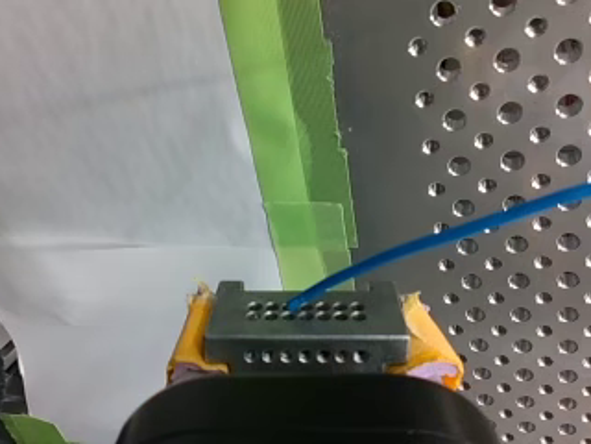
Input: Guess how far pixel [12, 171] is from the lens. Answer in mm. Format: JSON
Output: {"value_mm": 329}
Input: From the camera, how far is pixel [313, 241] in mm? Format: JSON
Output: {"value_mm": 271}
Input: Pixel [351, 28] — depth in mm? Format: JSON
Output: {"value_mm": 212}
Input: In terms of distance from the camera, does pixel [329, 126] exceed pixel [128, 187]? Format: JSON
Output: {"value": false}
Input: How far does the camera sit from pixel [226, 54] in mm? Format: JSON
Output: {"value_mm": 233}
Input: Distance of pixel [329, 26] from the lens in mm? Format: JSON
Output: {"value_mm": 214}
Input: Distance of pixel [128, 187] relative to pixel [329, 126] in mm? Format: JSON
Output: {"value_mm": 124}
